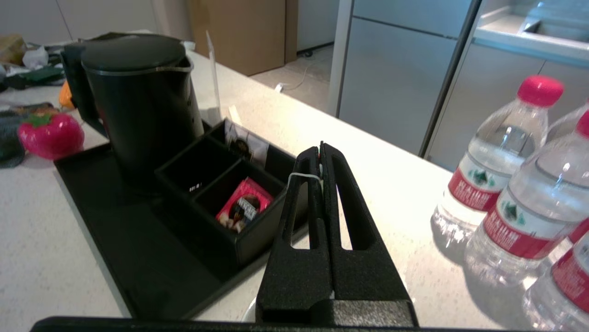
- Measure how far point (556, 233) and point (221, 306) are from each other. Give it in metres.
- 0.327 m
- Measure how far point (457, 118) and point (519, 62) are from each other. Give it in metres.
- 0.330 m
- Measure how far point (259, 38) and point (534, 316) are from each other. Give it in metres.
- 2.868 m
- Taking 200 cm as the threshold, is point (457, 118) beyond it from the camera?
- no
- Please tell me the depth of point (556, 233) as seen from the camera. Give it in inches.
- 10.3 in
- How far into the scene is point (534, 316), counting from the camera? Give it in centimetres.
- 29.0 cm
